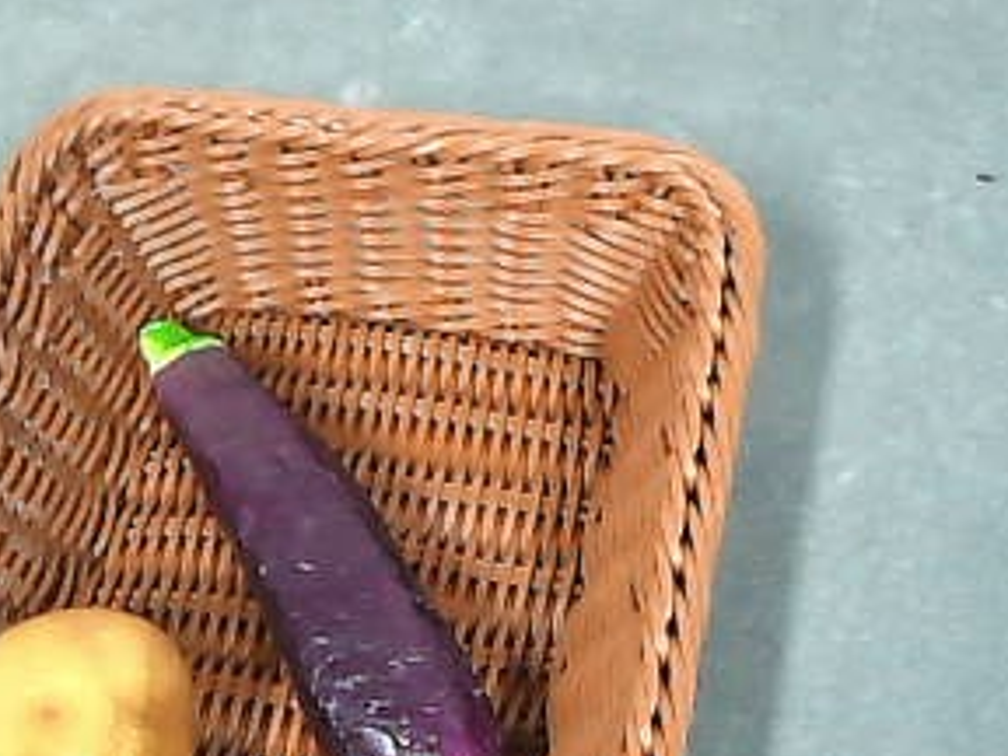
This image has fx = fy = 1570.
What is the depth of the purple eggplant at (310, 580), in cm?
37.0
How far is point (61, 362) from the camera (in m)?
0.409
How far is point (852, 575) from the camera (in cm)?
40.2
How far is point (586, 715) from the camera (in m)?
0.359
